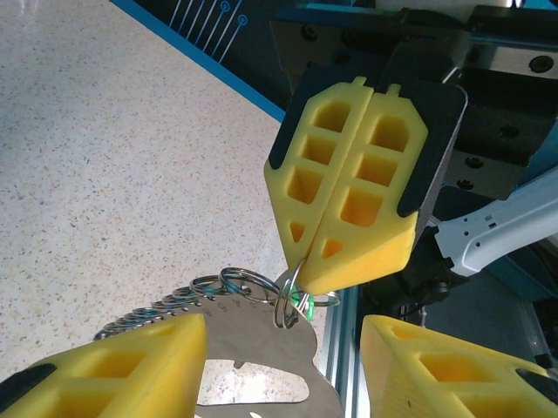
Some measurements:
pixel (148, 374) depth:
6.2 centimetres
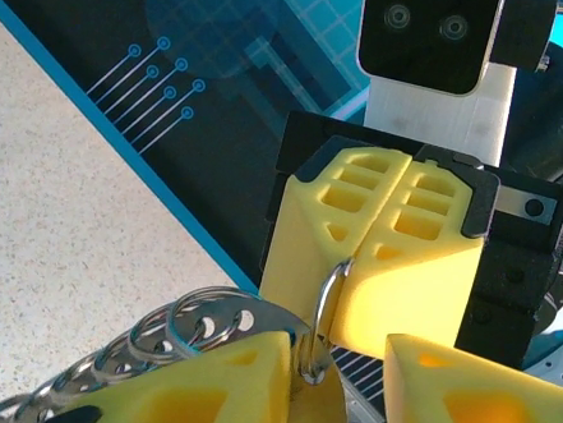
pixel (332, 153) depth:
14.5 centimetres
